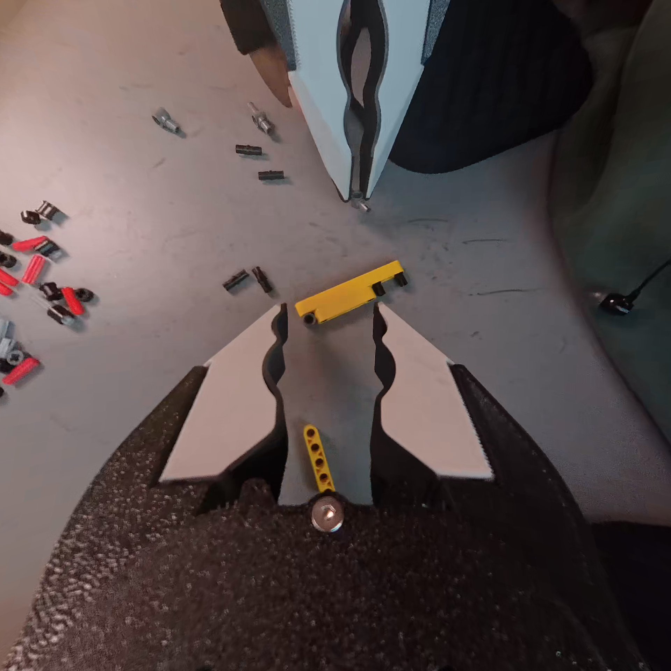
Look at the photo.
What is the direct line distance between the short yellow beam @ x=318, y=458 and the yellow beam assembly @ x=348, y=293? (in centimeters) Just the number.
9.5
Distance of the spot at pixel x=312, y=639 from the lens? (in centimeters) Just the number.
3.9
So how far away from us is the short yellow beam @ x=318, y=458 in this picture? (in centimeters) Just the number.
15.3
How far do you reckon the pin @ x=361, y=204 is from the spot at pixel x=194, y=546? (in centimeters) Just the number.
18.0
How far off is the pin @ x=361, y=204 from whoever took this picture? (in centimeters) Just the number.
17.8
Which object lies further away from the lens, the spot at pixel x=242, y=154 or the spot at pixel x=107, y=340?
spot at pixel x=242, y=154
